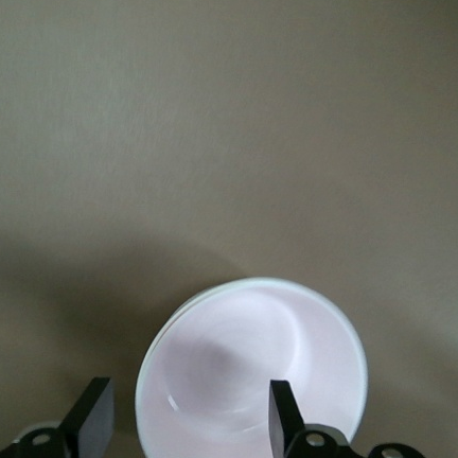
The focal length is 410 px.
To point the jaws dead-on at the white bowl @ (253,331), how much should they move horizontally and vertically in the end effector's frame? Answer in centimeters. Number only. Positive means right and down.
Answer:
+3.2, -0.5
How far away along the pointing direction is the white bowl @ (253,331) from the gripper fingertips? Answer in centimeters. Number only.
Answer:
7.5
